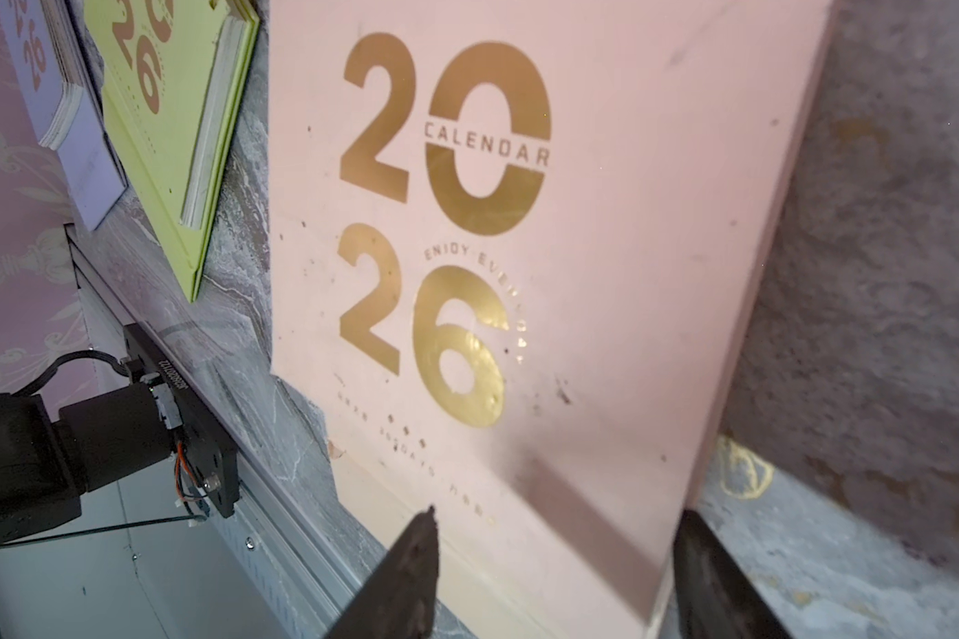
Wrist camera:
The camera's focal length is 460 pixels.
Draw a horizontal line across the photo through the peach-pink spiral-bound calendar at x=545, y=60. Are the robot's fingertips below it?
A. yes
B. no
A.
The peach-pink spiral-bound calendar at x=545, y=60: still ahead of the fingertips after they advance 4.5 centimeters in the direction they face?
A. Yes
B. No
B.
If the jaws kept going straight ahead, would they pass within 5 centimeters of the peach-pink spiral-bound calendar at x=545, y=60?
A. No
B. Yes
A.
